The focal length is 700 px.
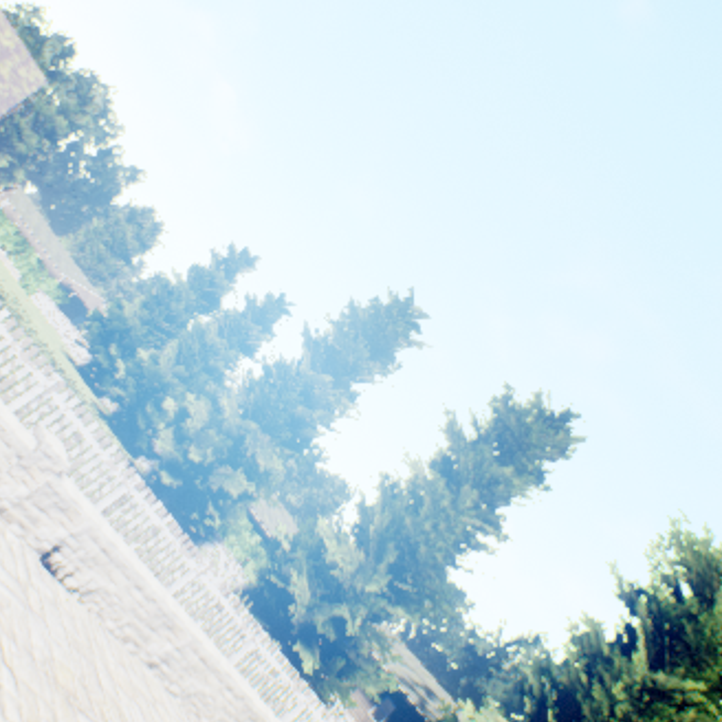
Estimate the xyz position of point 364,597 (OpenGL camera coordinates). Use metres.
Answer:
(-0.03, -6.26, -19.57)

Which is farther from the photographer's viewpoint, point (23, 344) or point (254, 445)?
point (254, 445)

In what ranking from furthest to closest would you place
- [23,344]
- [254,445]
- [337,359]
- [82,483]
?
[337,359] → [254,445] → [82,483] → [23,344]

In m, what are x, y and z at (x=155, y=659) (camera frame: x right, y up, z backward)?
(-2.86, -4.02, -9.75)

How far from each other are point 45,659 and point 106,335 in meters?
34.7

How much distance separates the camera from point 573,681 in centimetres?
1680

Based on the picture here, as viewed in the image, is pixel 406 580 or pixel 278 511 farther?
pixel 278 511

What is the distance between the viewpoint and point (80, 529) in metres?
8.51

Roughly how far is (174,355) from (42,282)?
49.1m

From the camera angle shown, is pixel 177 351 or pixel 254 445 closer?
pixel 254 445

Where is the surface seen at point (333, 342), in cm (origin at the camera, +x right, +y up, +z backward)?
(-130, 90, -2968)

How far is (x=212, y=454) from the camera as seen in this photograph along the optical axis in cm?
2592

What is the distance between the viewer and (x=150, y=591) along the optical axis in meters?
9.31

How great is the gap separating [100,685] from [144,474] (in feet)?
89.1

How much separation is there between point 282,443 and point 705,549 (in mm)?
15551

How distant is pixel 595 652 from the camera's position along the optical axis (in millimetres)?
17118

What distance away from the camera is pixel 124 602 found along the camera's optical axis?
918cm

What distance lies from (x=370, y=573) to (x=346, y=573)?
0.82m

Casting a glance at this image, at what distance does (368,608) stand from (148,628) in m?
10.7

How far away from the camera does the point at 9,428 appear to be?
7.61 m

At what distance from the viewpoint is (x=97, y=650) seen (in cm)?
824

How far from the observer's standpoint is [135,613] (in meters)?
9.33

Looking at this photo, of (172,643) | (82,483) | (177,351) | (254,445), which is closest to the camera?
(172,643)
